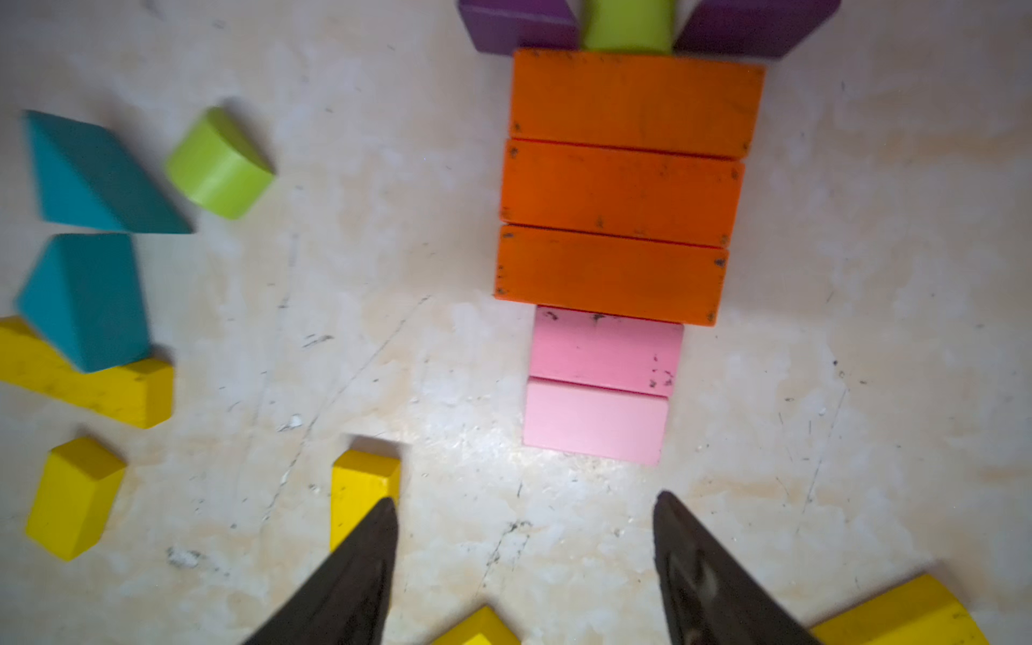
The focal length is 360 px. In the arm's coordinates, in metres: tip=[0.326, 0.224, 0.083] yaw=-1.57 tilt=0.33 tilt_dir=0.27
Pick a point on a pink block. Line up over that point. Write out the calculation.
Pink block: pixel (582, 420)
Spot straight below the gripper: (532, 420)
Gap right in the image ≈ 0.022 m
Gap up in the image ≈ 0.002 m
Image right, in the arm's axes = (cos(yaw), sin(yaw)) = (cos(-1.57), sin(-1.57)) = (0.001, -1.000)
Image up, in the arm's axes = (-sin(yaw), cos(yaw)) = (1.000, 0.001)
Move = gap right * image right + gap up * image up = 0.022 * (0.001, -1.000) + 0.002 * (1.000, 0.001) = (0.002, -0.022) m
Goal = tip + move = (0.326, 0.224) + (0.002, -0.022) = (0.328, 0.202) m
Distance to move = sqrt(0.002^2 + (-0.022)^2) = 0.022 m
Lined up before the move (within 0.02 m)? 0.022 >= 0.02, so no
